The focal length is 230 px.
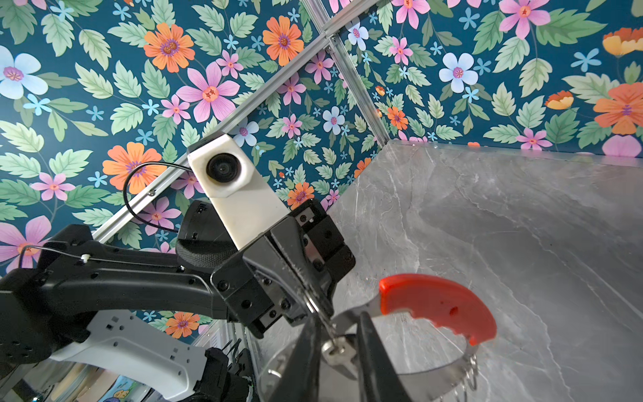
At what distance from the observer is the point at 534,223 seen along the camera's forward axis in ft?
1.268

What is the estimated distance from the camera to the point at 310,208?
8.15 inches

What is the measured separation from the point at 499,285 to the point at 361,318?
375 mm

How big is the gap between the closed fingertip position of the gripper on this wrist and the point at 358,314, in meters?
0.012

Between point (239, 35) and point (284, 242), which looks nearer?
point (284, 242)

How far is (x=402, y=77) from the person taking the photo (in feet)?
2.061

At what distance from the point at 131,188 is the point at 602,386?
34.89 inches

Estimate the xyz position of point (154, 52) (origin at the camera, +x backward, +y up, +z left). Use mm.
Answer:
(-531, 312, 431)

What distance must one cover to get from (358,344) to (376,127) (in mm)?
841

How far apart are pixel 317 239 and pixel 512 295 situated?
0.329 metres

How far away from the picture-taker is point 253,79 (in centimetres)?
64.3

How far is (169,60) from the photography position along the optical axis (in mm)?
547

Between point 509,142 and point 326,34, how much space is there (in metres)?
0.574

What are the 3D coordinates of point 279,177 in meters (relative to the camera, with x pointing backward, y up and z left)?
(-0.748, 0.053, 0.189)

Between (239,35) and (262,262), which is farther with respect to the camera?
(239,35)

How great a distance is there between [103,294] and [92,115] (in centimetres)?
47.8

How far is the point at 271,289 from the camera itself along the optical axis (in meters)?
0.165

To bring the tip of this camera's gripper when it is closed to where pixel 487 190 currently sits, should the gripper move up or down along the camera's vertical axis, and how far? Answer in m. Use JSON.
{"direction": "up", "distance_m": 0.057}

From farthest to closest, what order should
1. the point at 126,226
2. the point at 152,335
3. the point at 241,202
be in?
the point at 126,226 > the point at 152,335 > the point at 241,202

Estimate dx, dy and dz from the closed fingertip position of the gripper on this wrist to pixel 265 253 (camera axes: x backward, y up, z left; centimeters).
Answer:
(-5.7, 1.3, 4.7)

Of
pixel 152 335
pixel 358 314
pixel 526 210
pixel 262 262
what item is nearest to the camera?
pixel 358 314

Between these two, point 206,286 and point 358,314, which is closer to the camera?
point 358,314

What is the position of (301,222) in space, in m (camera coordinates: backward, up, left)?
(-0.200, -0.024, 0.031)

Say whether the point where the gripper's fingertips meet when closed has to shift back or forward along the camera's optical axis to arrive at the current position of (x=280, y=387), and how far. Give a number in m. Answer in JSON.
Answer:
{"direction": "back", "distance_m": 0.038}

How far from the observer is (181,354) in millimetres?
383

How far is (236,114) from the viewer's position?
0.606 metres

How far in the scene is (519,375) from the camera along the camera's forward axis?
0.929ft
